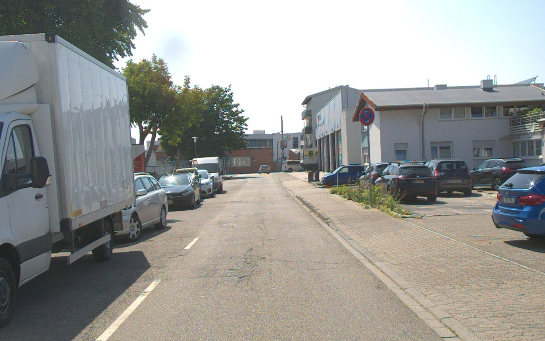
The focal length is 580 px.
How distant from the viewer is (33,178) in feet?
24.3

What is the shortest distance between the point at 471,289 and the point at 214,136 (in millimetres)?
72604

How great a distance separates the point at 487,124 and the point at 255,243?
116ft

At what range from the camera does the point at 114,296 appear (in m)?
7.37

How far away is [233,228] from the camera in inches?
580

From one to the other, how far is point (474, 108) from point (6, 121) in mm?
43706

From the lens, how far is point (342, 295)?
705cm

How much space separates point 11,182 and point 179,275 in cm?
307

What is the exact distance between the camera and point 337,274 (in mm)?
8371

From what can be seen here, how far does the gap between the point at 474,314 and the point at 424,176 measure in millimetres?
16191

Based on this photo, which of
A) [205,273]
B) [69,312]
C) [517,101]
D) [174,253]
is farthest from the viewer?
[517,101]

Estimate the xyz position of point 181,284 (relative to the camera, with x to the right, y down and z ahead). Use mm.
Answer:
(-1254, 1494, 7926)

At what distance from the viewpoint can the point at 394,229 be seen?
13.3 m

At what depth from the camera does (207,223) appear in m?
16.4

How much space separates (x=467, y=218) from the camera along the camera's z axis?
15052 mm

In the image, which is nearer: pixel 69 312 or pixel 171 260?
pixel 69 312

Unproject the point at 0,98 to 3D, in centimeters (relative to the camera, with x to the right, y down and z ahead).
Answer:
(-322, -81, 687)

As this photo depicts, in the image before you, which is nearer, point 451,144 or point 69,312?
point 69,312

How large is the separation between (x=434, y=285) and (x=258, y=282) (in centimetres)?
234

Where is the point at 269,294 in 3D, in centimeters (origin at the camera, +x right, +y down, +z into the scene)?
(-3, 149, 727)

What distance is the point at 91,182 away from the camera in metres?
8.66

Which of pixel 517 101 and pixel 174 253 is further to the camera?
pixel 517 101

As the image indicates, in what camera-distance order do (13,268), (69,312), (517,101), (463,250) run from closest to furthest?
(13,268) → (69,312) → (463,250) → (517,101)
